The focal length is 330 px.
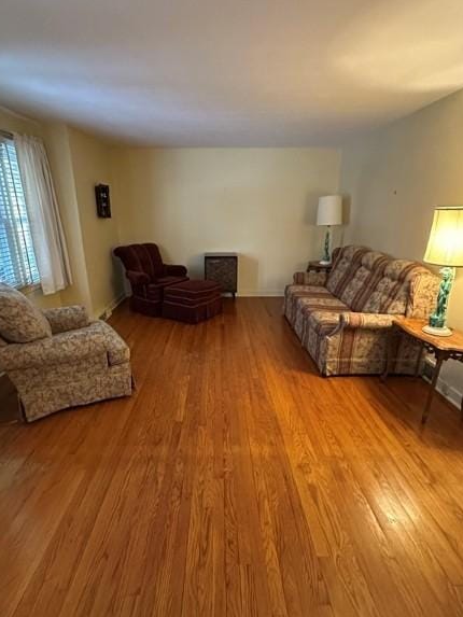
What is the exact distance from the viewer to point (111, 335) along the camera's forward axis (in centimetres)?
250

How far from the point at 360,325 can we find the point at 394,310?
35 cm

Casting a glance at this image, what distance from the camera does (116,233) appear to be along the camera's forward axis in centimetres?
526

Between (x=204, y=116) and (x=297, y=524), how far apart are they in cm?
348

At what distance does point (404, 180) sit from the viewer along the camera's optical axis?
3558 mm

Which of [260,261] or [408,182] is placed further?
[260,261]

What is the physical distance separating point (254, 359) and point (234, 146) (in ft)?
11.1

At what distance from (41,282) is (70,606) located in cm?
315

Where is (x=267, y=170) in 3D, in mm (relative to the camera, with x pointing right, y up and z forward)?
(530, 2089, 5242)

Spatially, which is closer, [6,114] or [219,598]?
[219,598]

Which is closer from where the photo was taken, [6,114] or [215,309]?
[6,114]

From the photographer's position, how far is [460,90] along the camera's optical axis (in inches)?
107

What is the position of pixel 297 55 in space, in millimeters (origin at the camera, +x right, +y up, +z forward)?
(380, 1481, 2061)

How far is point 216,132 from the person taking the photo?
13.5 ft

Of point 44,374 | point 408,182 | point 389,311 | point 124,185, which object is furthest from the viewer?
point 124,185

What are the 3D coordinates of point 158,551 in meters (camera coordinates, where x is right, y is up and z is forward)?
(-0.32, -1.06, 1.37)

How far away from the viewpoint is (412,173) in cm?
340

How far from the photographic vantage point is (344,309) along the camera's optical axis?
354cm

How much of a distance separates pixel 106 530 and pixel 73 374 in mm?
1171

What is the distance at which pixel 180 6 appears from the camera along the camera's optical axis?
1530 millimetres

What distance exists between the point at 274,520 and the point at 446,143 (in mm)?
3140

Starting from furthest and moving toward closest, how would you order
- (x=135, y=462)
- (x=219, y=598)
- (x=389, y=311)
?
(x=389, y=311) → (x=135, y=462) → (x=219, y=598)

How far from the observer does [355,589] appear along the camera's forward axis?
1.27m
